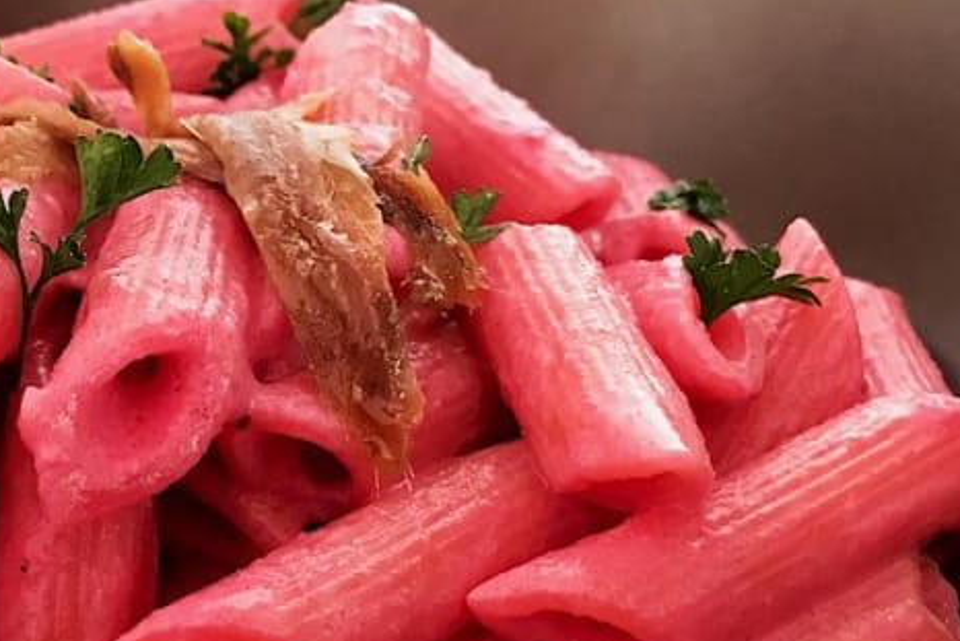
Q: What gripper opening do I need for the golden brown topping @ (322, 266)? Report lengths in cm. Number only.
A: 1.1
